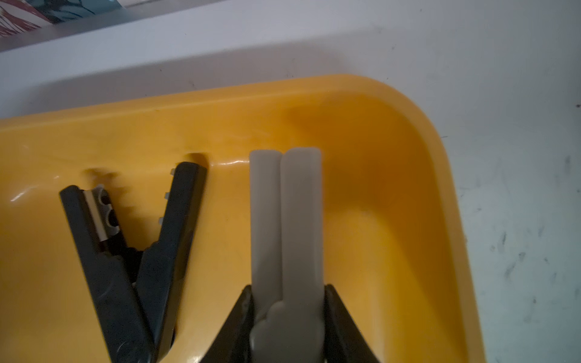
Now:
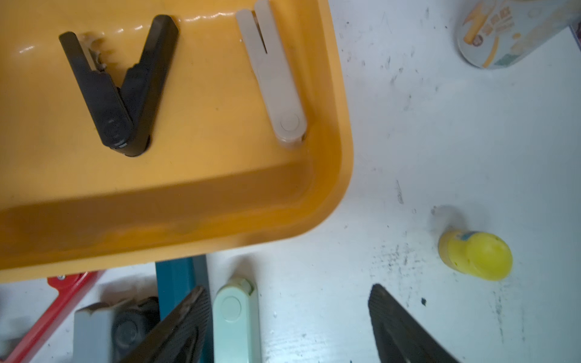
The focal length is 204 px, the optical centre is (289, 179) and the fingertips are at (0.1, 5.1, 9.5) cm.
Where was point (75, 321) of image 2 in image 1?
out of view
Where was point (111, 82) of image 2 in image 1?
[124, 276]
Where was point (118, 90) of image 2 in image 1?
[133, 289]
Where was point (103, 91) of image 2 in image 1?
[113, 293]
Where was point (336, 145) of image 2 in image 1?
out of view
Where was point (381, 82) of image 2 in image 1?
[491, 272]
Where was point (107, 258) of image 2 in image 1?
out of view
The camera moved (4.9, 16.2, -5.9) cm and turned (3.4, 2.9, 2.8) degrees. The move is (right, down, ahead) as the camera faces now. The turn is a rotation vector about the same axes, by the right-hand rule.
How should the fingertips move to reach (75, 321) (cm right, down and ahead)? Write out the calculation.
In image 1: out of view, so can't triangulate
Depth ≈ 16.8 cm
Right of the camera ≈ -17.6 cm
Down from the camera ≈ 10.9 cm
Offset = (right, down, depth) − fingertips = (-17.6, 10.9, 16.8) − (0.1, 5.1, 9.5) = (-17.7, 5.8, 7.3) cm
Is that point where the fingertips would close? no
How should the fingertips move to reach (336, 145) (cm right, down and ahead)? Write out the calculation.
In image 1: out of view, so can't triangulate
Depth ≈ 14.2 cm
Right of the camera ≈ 3.3 cm
Down from the camera ≈ -2.2 cm
Offset = (right, down, depth) − fingertips = (3.3, -2.2, 14.2) − (0.1, 5.1, 9.5) = (3.2, -7.3, 4.7) cm
Is that point where the fingertips would close? no
